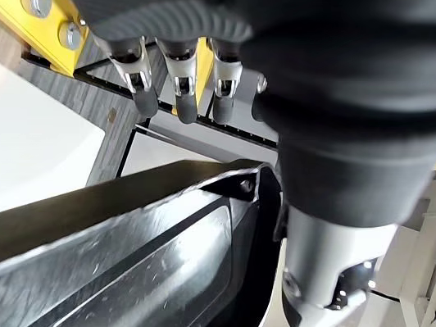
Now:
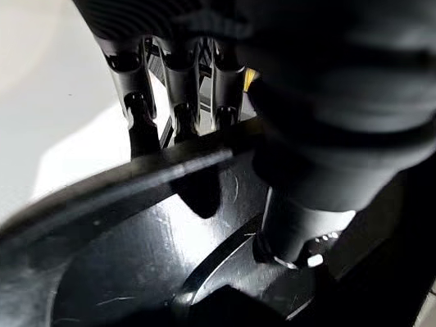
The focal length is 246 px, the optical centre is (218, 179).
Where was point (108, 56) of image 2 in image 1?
on the gripper
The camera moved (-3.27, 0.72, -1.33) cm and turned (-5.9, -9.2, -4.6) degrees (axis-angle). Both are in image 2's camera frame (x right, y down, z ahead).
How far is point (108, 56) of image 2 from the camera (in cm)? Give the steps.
Same point in image 1: it moves with the camera, so can't triangulate
Depth ≈ 9.7 cm
